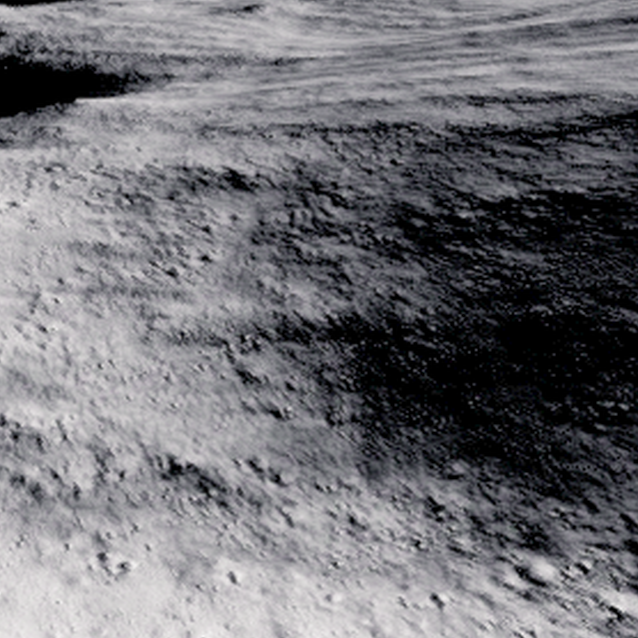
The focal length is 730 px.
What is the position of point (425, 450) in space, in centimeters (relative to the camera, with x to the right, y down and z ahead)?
(570, 662, 3830)

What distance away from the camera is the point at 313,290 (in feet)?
174

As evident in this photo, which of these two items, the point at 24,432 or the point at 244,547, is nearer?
the point at 244,547

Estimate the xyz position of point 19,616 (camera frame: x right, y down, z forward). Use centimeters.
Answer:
(-1037, 1045, 3032)

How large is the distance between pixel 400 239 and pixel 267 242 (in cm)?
1068

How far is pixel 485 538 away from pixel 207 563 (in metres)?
11.7

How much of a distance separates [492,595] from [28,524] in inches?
787

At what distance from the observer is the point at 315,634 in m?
28.2

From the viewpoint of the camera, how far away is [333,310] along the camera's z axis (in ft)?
165

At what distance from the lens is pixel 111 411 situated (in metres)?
42.2

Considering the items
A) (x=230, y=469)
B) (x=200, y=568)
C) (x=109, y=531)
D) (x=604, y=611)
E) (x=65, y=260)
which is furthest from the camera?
(x=65, y=260)

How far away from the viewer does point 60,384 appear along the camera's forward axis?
44.1m

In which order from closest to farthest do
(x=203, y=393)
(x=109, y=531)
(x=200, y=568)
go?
(x=200, y=568) → (x=109, y=531) → (x=203, y=393)

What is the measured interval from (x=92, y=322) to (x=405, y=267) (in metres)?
21.1

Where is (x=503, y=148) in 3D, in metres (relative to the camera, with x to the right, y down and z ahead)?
(19.01, -17.58, 71.77)

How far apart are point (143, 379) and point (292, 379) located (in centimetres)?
831

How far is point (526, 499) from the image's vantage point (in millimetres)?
33477

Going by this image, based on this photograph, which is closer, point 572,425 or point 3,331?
point 572,425

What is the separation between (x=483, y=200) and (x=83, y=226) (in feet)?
109

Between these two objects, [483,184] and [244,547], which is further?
[483,184]

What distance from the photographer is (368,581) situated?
30.9 m

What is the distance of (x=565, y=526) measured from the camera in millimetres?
31287

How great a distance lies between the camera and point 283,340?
48.0 metres
